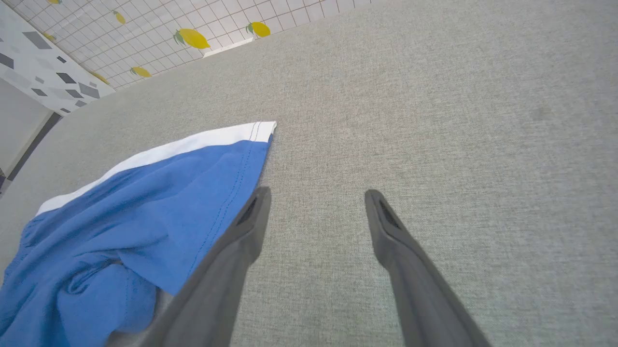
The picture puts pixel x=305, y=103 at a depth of 22.6 cm.
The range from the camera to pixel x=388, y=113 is 18.8 cm.
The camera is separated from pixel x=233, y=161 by 20.2 cm.
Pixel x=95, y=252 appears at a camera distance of 17.8 cm.
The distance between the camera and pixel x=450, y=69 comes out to 19.2 cm.
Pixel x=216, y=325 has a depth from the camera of 5.9 cm.
